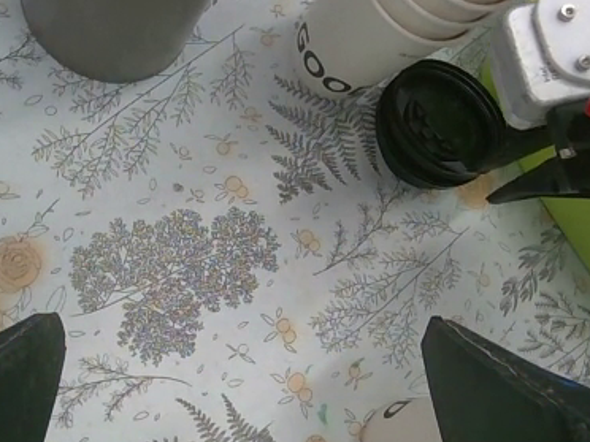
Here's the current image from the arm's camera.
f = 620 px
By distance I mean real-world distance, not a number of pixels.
Operator: If I drew a straight line from the spot at pixel (x=16, y=357) to the spot at pixel (x=368, y=160), how long would it be?
Robot: Best guess: 35.7 centimetres.
Operator: depth from camera for the spot at pixel (x=16, y=357)
Robot: 11.7 centimetres from the camera.
Operator: Which has the lower depth value, the spot at pixel (x=551, y=428) or the spot at pixel (x=168, y=246)?
Robot: The spot at pixel (x=551, y=428) is the nearer one.
Operator: I'd like the distance from the camera to the spot at pixel (x=368, y=160).
Robot: Roughly 45.1 centimetres.
Operator: Estimate how far from the lens the spot at pixel (x=414, y=68) is.
Robot: 45.0 centimetres, roughly.
Operator: how far away is the spot at pixel (x=195, y=395) from the camera in this shot
Robot: That's 35.9 centimetres.
Operator: Tell me the distance between the camera and the spot at pixel (x=316, y=122).
Robot: 43.8 centimetres.
Operator: Roughly how far is the spot at pixel (x=168, y=246) from the spot at pixel (x=195, y=395) in the actual scene?
Robot: Approximately 9.0 centimetres.
